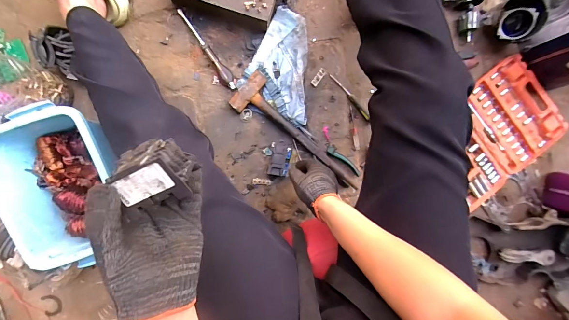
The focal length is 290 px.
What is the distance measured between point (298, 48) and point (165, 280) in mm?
555

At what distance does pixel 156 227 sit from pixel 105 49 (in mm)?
375

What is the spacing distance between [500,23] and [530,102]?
207 millimetres

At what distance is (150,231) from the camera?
280 millimetres

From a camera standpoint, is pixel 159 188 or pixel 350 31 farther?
pixel 350 31

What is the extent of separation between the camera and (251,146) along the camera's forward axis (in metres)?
0.69

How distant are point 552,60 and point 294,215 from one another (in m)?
0.66

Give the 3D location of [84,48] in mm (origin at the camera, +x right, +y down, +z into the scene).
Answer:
(-337, -187, 482)

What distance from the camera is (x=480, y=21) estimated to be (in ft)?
2.16

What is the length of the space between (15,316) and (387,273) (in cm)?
87.9

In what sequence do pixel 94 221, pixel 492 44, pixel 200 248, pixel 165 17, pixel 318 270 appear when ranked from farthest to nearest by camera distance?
1. pixel 492 44
2. pixel 165 17
3. pixel 318 270
4. pixel 200 248
5. pixel 94 221

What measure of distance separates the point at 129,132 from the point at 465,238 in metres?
0.51

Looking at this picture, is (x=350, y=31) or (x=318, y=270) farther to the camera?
(x=350, y=31)

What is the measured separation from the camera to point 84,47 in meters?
0.48

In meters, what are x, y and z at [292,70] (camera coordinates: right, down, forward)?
(0.018, -0.206, 0.663)

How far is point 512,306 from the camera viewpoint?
82.9 centimetres

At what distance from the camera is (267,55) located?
662mm

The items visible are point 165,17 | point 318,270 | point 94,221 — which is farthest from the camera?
point 165,17

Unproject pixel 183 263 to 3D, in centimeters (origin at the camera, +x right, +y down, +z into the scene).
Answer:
(-9.6, 9.8, 27.2)

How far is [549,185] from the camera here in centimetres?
76.0

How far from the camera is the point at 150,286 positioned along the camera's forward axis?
249 millimetres

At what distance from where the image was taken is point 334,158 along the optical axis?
693 mm

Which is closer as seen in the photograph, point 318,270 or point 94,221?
point 94,221
